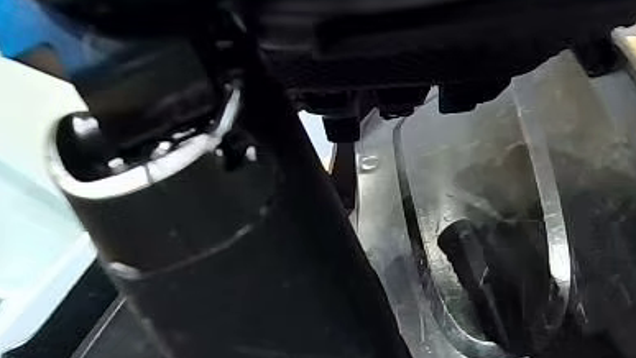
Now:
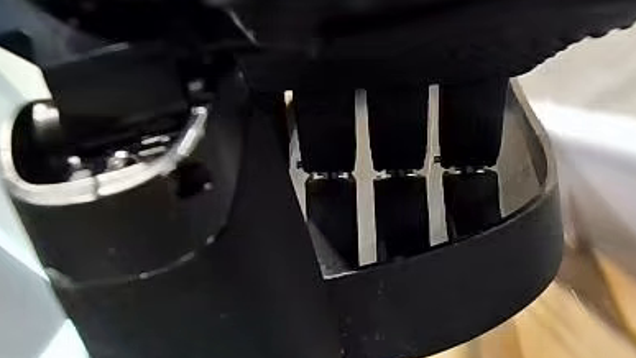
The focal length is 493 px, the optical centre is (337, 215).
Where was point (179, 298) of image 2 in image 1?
on the gripper
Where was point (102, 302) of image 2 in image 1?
on the gripper
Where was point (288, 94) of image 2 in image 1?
moved
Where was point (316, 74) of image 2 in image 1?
on the gripper
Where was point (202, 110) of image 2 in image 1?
moved
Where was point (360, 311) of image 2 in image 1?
moved
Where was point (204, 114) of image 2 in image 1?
moved
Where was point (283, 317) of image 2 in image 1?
on the gripper
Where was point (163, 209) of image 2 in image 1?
on the gripper
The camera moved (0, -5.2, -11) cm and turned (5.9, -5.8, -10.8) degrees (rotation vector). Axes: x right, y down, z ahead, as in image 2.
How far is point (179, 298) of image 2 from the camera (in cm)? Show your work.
Match in image 1: it moves with the camera, so can't triangulate
Estimated depth ≈ 6.2 cm
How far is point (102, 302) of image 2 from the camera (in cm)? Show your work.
Match in image 1: it moves with the camera, so can't triangulate
Estimated depth ≈ 6.2 cm
